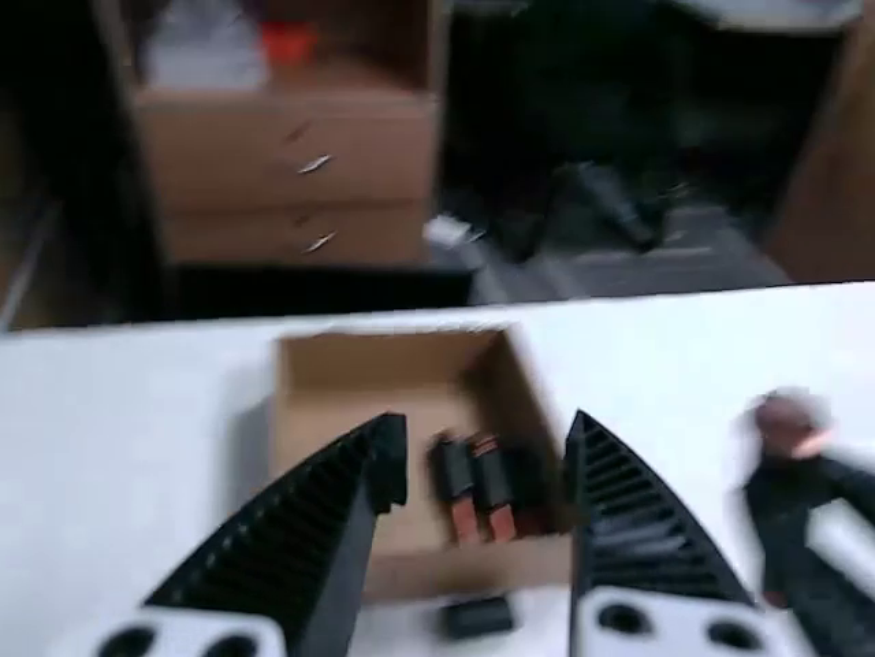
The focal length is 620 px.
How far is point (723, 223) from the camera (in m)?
2.303
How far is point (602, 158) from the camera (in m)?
1.822
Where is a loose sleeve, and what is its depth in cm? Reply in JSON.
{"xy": [479, 616], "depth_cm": 29.5}
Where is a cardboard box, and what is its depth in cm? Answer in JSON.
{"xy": [383, 363], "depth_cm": 42.2}
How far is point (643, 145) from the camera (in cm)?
182.0
